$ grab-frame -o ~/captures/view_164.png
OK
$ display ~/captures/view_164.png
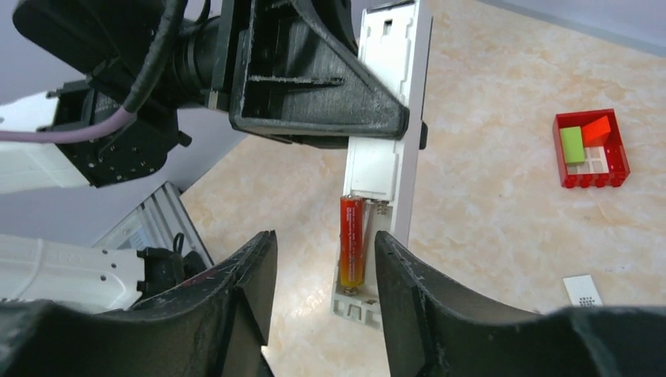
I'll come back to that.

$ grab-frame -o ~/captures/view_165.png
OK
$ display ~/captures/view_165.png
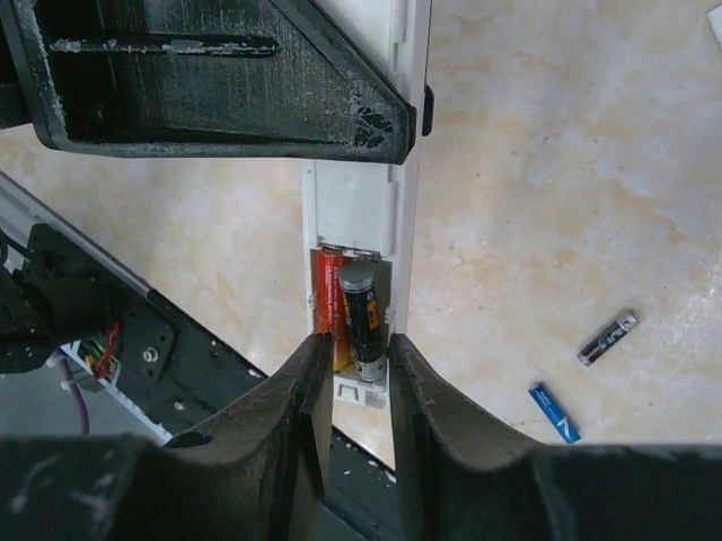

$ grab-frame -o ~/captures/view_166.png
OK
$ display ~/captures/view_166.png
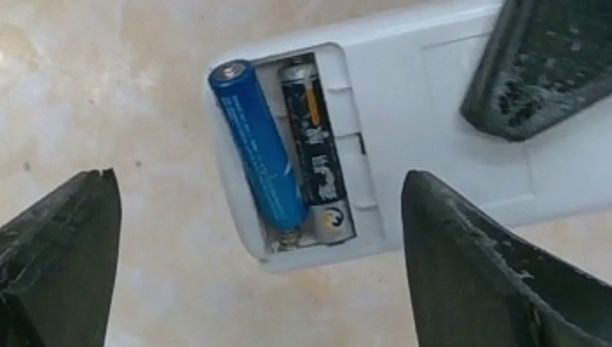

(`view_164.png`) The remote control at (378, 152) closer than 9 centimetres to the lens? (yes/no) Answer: no
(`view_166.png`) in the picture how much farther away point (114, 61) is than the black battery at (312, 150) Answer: Approximately 15.3 centimetres.
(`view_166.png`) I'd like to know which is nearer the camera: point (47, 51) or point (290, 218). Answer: Point (290, 218) is nearer the lens.
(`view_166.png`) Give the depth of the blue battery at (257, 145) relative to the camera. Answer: Maybe 16.8 centimetres.
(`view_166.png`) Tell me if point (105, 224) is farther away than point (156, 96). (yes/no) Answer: no
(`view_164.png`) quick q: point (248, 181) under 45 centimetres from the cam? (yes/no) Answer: no
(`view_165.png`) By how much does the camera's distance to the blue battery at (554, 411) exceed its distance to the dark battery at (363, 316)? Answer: It's 17.2 centimetres deeper.
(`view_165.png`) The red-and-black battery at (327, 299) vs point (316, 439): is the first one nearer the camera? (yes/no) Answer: no
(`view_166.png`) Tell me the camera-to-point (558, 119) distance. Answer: Around 15.5 centimetres.
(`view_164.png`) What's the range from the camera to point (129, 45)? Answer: 20.3 centimetres or so.
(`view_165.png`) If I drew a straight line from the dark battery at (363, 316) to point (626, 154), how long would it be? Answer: My estimate is 22.2 centimetres.
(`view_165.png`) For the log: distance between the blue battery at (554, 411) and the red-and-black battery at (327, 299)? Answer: Best guess: 23.2 centimetres.
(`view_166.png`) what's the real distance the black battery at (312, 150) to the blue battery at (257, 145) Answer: It's about 1.3 centimetres.
